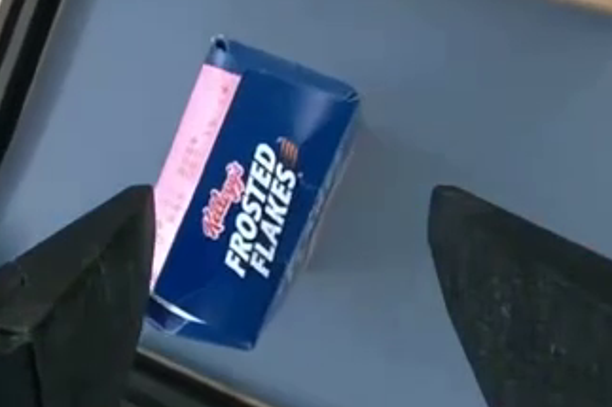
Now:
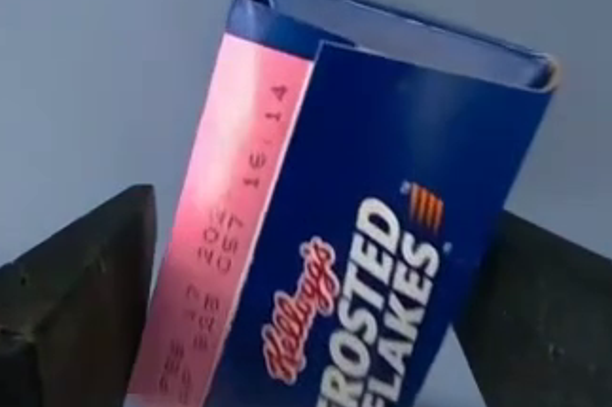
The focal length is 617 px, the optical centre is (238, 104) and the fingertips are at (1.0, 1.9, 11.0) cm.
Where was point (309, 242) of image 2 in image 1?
[231, 163]
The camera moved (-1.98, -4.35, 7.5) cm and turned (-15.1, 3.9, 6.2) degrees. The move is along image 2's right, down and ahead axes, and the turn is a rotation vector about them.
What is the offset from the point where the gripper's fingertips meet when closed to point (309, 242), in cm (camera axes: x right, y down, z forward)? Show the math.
In image 1: (231, 163)
Lens distortion: small
Without the rotation = (231, 163) rotated by (15.1, -3.9, -6.2) degrees = (186, 2)
Parallax in y = 2 − 242 = -240 px
Pixels from centre = 2 − 104 = -102 px
Depth = (focal length × move down − pixels from centre × move ahead) ÷ parallax = (617 × (-4.35) − (-102) × 7.5) ÷ (-240) = (-2683.95 − (-765)) ÷ (-240) = -1918.95 ÷ (-240) = 8.0 cm
Right of the camera = (x − centre x) × depth ÷ focal length = (309 − 238) × 8.0 ÷ 617 = 0.9 cm
Down from the camera = (y − centre y) × depth ÷ focal length = (242 − 104) × 8.0 ÷ 617 = 1.8 cm
From the fingertips = (right, down, depth) − fingertips = (0.9, 1.8, 8.0) − (1.0, 1.9, 11.0) = (-0.1, -0.1, -3.0) cm
Between the fingers? maybe
